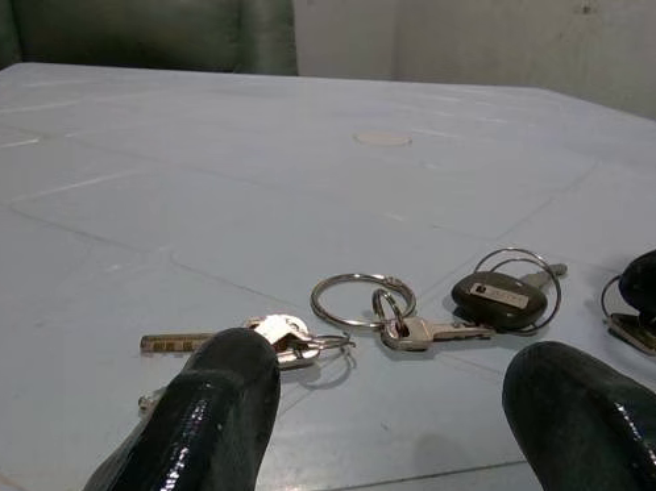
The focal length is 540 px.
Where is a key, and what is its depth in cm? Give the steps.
Position in the image: (418, 335)
Endpoints: (381, 334), (493, 334)
Size in the image = 493 - 381 = 112 px
Physical size: about 4.4 cm
Depth = focal length * physical size / size in the image = 540 * 4.4 / 112 = 21.2 cm
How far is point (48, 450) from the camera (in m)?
0.145
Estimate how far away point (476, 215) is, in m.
0.319
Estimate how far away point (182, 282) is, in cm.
22.9
